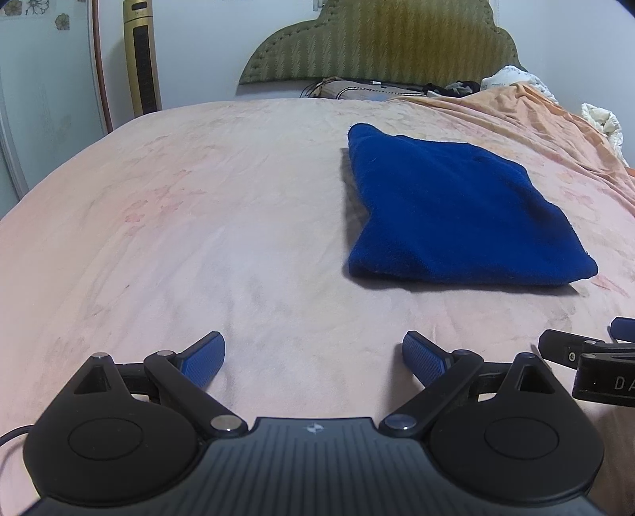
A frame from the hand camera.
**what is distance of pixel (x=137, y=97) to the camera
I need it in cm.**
about 95.0 centimeters

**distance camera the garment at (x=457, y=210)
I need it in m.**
about 0.203 meters

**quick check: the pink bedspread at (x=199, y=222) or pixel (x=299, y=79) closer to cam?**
the pink bedspread at (x=199, y=222)

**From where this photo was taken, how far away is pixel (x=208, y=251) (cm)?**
about 19.7 centimeters

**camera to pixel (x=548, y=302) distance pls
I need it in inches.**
about 6.6 inches

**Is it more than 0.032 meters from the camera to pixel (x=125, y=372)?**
yes

